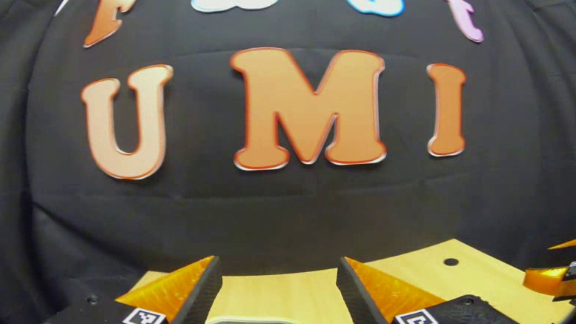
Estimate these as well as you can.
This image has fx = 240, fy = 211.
Say the depth of the spot at (436,201). I need it in centimetres.
66.0

Camera distance of the spot at (425,295)? I need it in centimetres.
8.3

Is the spot at (207,268) nearer to the point the photo was taken from than the spot at (285,133)?
Yep

What's the straight distance from the spot at (225,286) over to the spot at (277,120)? I need it in centimetres.
58.5

Let me know whether the spot at (277,120) is farther from the camera than 27 cm.
Yep

